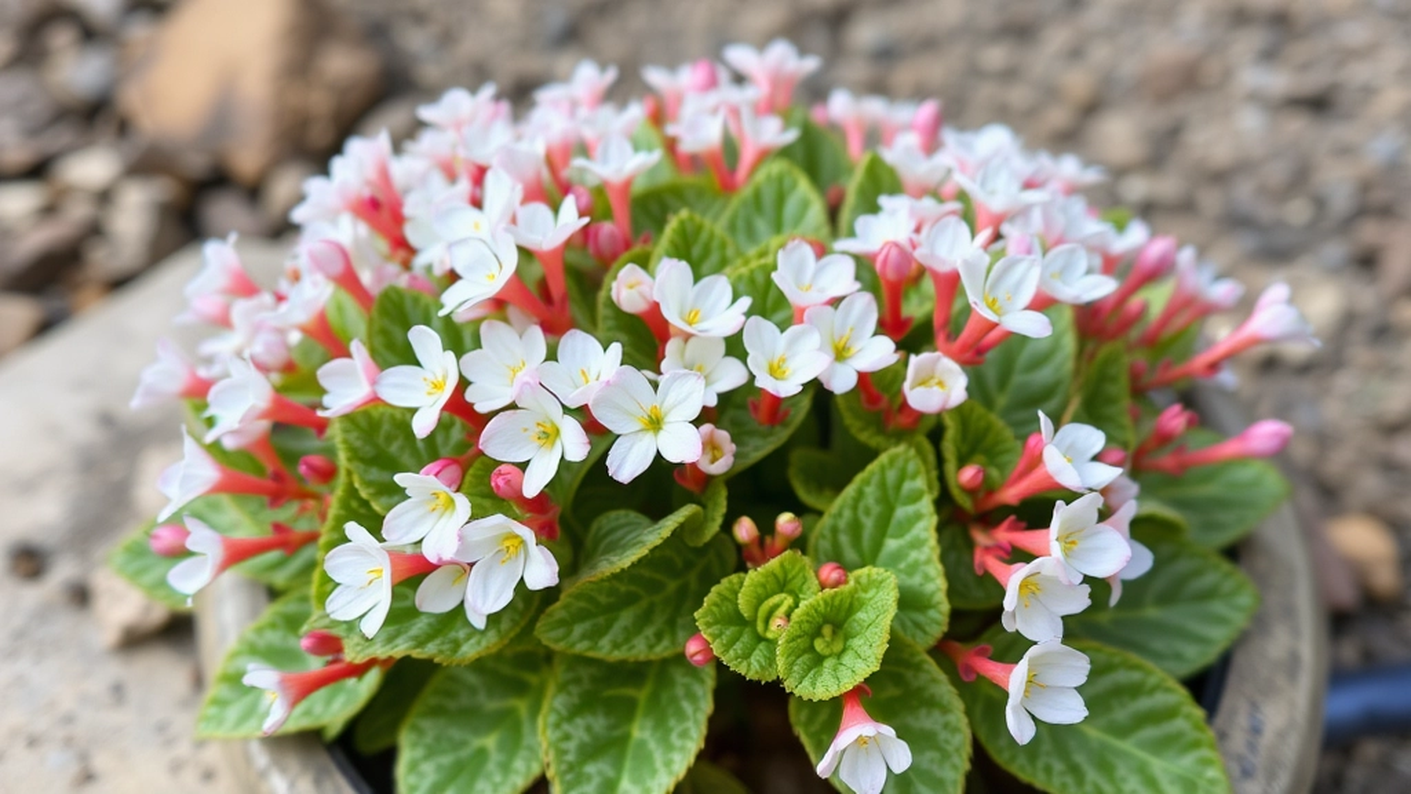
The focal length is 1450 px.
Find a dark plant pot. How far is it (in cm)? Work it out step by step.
Pixel: (1238, 685)
Edges: (204, 669), (1323, 643)
Size in the image = √((1323 - 204)² + (669 - 643)²) = 1119 px
True size ≈ 27.5 cm
Depth = focal length · true size / size in the image = 1450 · 27.5 / 1119 = 35.6 cm
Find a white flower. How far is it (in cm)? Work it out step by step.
Pixel: (649, 419)
Edges: (608, 451), (704, 383)
Size in the image = √((704 - 608)² + (451 - 383)²) = 118 px
True size ≈ 2.3 cm
Depth = focal length · true size / size in the image = 1450 · 2.3 / 118 = 28.3 cm
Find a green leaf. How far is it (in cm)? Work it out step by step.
Pixel: (638, 604)
Edges: (546, 644), (733, 560)
Size in the image = √((733 - 546)² + (644 - 560)²) = 205 px
True size ≈ 4.5 cm
Depth = focal length · true size / size in the image = 1450 · 4.5 / 205 = 31.8 cm
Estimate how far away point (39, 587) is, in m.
0.451
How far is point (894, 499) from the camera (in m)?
0.314
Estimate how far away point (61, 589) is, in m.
0.451
